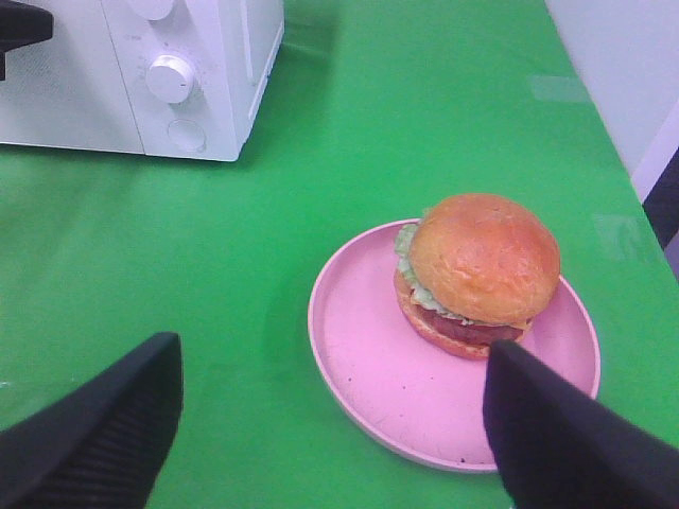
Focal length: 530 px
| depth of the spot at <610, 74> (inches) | 24 |
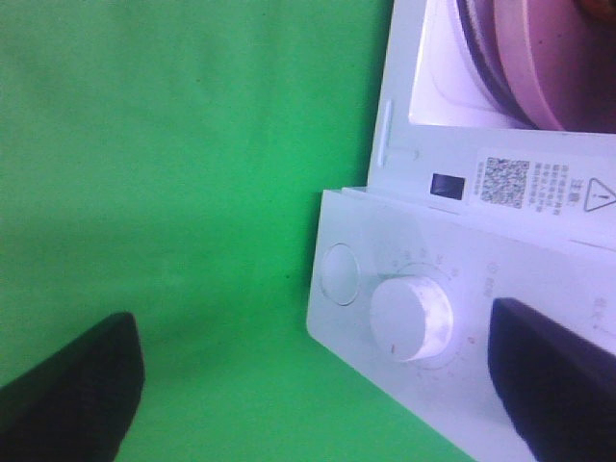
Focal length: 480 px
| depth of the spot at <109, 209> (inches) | 9 |
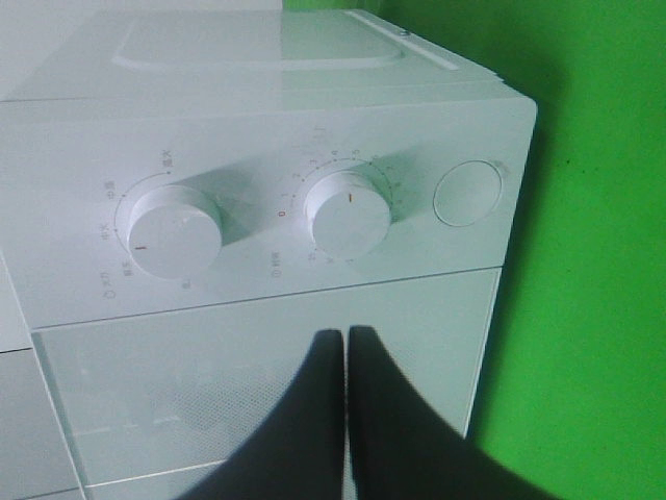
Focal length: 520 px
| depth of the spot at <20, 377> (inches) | 34 |
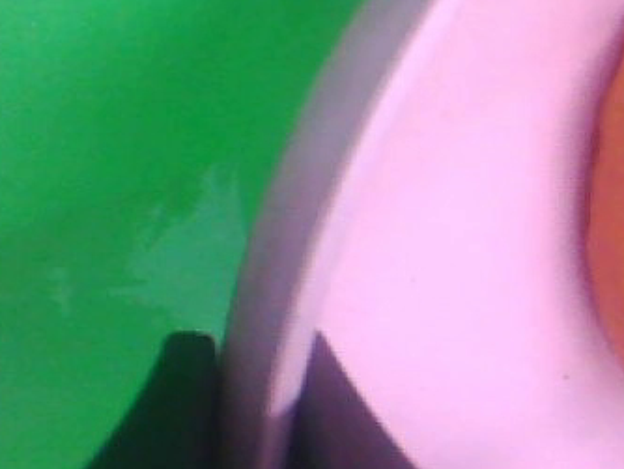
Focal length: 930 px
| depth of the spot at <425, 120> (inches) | 5 |
